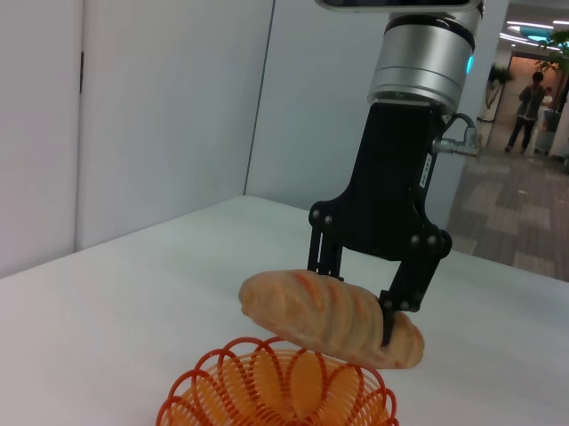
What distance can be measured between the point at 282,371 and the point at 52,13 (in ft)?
1.17

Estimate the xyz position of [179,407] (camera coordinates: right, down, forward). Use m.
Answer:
(-0.056, 0.110, 0.310)

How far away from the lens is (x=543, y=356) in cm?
51.6

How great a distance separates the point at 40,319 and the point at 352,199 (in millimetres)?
300

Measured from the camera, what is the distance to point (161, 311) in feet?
1.61

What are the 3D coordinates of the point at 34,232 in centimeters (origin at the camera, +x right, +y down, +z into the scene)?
(-23.5, 1.6, 52.7)

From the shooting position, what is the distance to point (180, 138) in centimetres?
69.4

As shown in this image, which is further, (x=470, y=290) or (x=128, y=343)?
(x=470, y=290)

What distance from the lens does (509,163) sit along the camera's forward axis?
4.13 m

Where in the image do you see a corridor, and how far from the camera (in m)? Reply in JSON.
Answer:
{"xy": [520, 190], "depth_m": 3.483}

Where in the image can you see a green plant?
(560, 45)

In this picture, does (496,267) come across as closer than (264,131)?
Yes

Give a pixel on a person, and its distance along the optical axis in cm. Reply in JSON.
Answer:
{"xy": [532, 110], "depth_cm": 377.1}

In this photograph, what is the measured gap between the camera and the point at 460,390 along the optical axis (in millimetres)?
439

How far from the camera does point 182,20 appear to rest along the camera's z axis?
629 mm

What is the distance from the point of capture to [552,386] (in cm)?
46.7

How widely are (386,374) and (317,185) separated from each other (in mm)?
462

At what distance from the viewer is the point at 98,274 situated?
1.785 feet

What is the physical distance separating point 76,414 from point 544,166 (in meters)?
4.52
